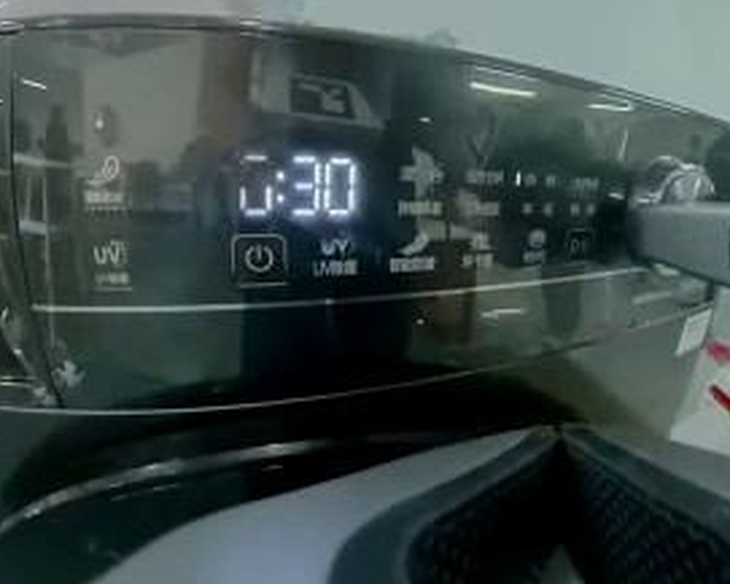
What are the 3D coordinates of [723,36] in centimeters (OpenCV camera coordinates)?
(108.0, -84.6, 79.6)

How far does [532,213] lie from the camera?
0.159 meters

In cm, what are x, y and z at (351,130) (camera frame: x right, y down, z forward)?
(-0.7, -5.3, 13.5)

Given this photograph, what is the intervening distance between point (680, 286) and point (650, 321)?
0.033 meters

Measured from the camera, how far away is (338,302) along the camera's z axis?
157mm

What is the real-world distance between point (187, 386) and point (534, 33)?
977 mm

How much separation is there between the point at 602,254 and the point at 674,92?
1193 millimetres

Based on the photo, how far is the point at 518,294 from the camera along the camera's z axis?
0.567 feet

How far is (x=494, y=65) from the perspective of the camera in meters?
0.133

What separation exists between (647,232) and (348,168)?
141 millimetres

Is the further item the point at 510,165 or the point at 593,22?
the point at 593,22

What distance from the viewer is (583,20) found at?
2.503ft

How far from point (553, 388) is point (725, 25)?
4.862 feet

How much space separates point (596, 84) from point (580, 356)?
14.3cm

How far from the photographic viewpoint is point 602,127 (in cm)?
15.0

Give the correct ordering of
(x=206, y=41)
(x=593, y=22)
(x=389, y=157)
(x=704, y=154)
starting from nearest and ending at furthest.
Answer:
(x=206, y=41)
(x=389, y=157)
(x=704, y=154)
(x=593, y=22)

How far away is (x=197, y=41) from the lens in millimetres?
117

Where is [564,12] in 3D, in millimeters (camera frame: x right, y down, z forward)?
(420, -678, 753)

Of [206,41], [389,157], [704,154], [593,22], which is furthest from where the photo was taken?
[593,22]

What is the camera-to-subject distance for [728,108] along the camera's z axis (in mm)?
921

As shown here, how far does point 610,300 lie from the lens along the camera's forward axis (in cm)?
18.9

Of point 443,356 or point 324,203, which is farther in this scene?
point 443,356
